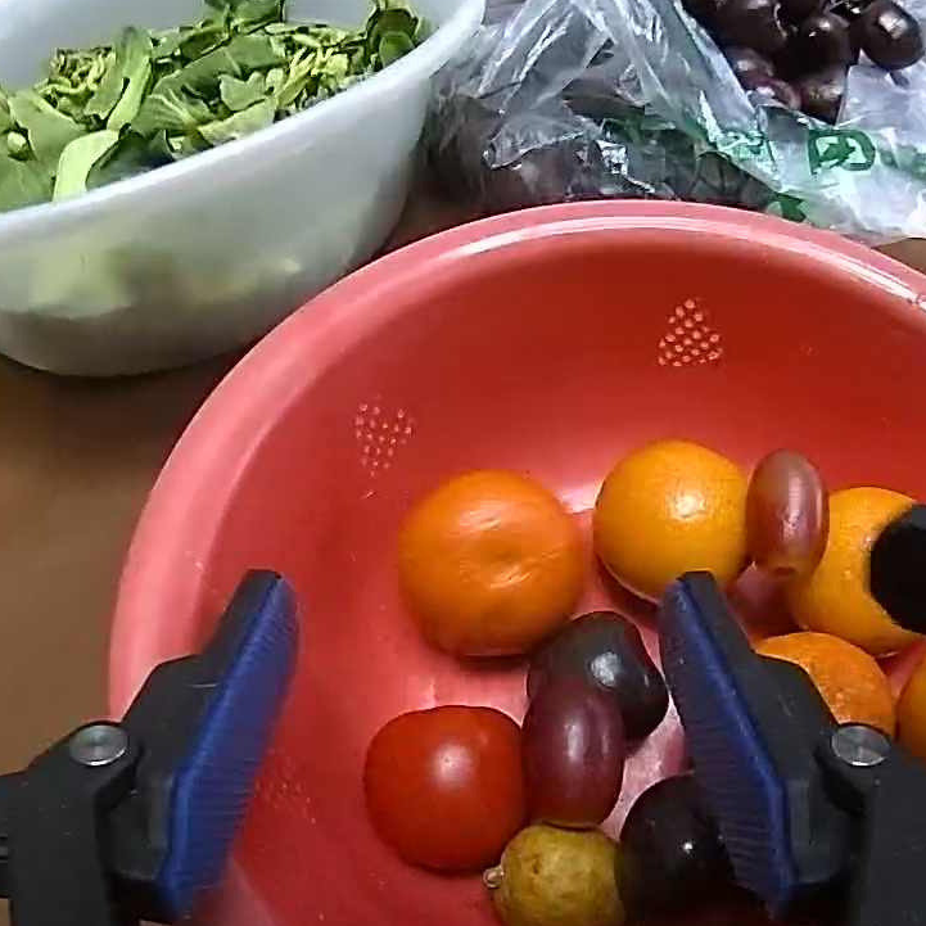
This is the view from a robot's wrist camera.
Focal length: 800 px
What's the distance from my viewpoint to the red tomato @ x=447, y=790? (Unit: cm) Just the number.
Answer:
12.5
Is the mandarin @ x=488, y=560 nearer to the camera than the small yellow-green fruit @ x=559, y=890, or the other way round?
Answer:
small yellow-green fruit
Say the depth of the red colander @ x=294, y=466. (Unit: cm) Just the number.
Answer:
15.2
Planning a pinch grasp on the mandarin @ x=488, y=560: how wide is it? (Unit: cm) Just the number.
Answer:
3.9
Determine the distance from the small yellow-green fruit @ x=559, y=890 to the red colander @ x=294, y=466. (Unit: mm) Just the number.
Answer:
93
